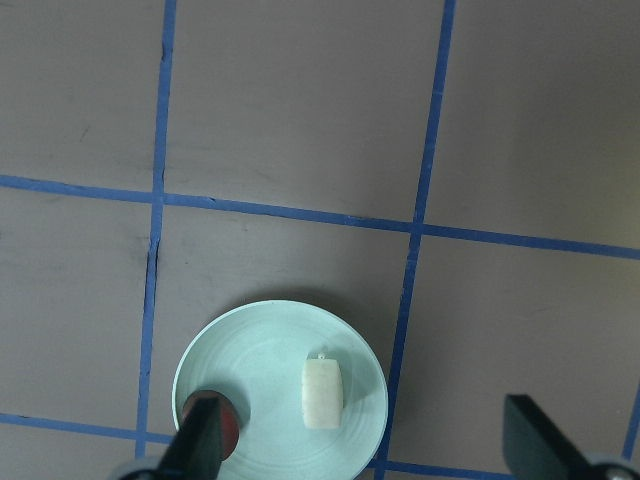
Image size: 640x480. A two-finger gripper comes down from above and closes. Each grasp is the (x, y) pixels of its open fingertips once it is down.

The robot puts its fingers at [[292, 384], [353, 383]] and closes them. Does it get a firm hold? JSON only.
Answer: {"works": true}

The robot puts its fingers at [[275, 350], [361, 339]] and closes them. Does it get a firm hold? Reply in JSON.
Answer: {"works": false, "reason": "misses"}

